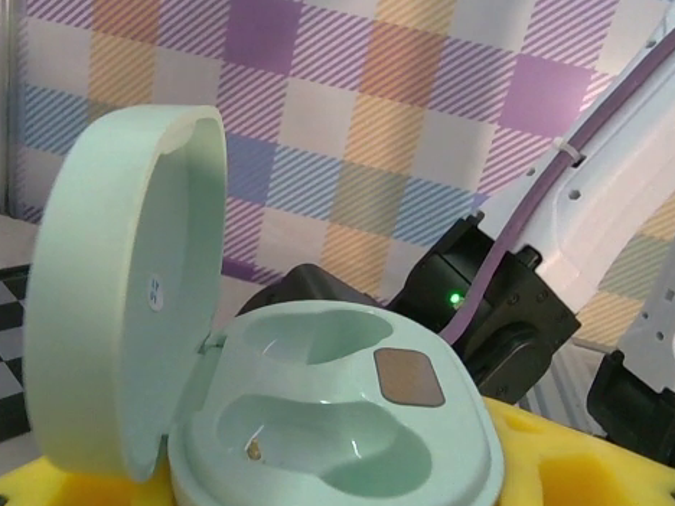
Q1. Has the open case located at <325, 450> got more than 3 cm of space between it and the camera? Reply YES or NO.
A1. YES

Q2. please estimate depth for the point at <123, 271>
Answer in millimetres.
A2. around 49 mm

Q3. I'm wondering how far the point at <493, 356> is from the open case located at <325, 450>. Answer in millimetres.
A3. around 222 mm

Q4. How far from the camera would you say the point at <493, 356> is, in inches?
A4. around 10.9 in

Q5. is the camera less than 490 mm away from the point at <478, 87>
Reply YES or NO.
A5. NO

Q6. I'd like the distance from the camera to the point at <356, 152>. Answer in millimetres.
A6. around 722 mm

